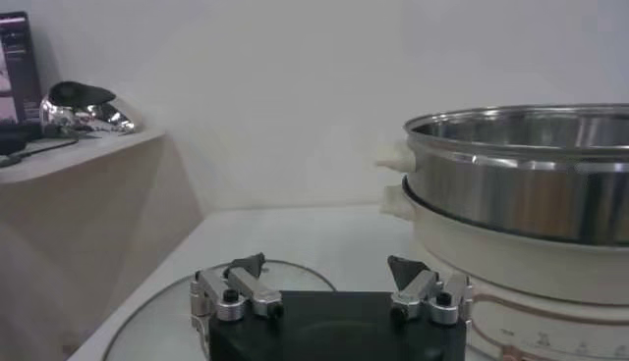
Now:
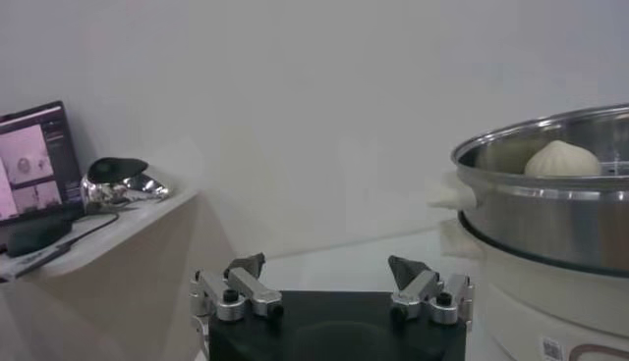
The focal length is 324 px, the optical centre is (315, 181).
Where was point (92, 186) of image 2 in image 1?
[53, 110]
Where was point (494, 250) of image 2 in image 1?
[426, 211]
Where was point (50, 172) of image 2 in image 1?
[8, 87]
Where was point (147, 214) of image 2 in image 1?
[109, 143]
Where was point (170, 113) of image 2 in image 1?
[145, 46]
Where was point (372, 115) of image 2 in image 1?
[349, 82]
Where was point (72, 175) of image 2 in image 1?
[31, 94]
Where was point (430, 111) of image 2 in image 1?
[405, 88]
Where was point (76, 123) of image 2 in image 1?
[40, 39]
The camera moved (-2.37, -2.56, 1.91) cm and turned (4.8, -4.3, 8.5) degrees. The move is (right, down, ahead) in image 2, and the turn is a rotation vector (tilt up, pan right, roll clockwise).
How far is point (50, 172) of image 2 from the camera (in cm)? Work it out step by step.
In image 1: (8, 87)
Lens distortion: small
Corrected for the turn = (8, 87) rotated by (-4.8, 4.3, -8.5) degrees = (47, 161)
Disparity in y = 161 - 172 = -11 px
Pixels from centre = 161 - 181 = -20 px
Depth = (focal length × move down - pixels from centre × move ahead) / disparity = (324 × (-2.56) - (-20) × 1.91) / (-11) = (-829.44 - (-38.2)) / (-11) = -791.24 / (-11) = 71.9 cm
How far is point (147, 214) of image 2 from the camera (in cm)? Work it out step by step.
In image 1: (109, 143)
Lens distortion: small
Corrected for the turn = (109, 143) rotated by (-4.8, 4.3, -8.5) degrees = (141, 199)
Disparity in y = 199 - 214 = -15 px
Pixels from centre = 199 - 181 = 18 px
Depth = (focal length × move down - pixels from centre × move ahead) / disparity = (324 × (-2.56) - 18 × 1.91) / (-15) = (-829.44 - 34.38) / (-15) = -863.82 / (-15) = 57.6 cm
